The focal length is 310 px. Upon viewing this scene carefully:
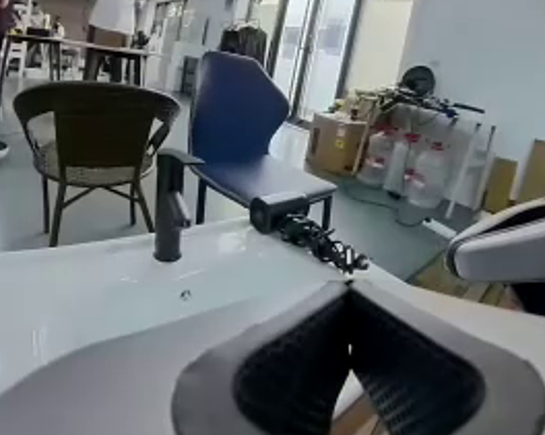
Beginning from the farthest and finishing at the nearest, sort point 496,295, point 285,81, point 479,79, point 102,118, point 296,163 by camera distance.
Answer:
point 285,81, point 296,163, point 479,79, point 496,295, point 102,118

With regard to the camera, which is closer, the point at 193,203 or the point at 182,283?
the point at 182,283

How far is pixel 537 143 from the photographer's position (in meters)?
1.850

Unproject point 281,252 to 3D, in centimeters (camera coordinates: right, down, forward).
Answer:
(1.7, 6.6, 60.8)

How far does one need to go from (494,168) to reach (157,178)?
8.768 feet

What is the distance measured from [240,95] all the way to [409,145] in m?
1.691

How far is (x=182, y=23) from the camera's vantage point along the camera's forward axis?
609.3 cm

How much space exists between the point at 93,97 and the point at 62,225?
818 mm

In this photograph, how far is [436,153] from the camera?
2.111 meters

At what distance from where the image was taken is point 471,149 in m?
1.827

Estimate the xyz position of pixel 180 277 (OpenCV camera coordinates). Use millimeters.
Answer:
(-144, 96, 514)

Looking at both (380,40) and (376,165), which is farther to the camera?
(380,40)

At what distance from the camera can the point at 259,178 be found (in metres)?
1.079

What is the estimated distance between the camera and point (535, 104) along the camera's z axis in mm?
1818

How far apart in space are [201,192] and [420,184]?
177.9 centimetres

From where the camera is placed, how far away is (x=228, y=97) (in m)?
1.080

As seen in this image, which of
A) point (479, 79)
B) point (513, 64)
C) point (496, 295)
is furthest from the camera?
point (479, 79)

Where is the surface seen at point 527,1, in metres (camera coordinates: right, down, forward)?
(2.070, -1.673, 1.571)

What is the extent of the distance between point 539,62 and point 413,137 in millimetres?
1258

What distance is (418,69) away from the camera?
247.4 centimetres

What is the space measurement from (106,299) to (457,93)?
290.5 cm

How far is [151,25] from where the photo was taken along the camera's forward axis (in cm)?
725.4

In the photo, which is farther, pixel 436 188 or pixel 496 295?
pixel 436 188
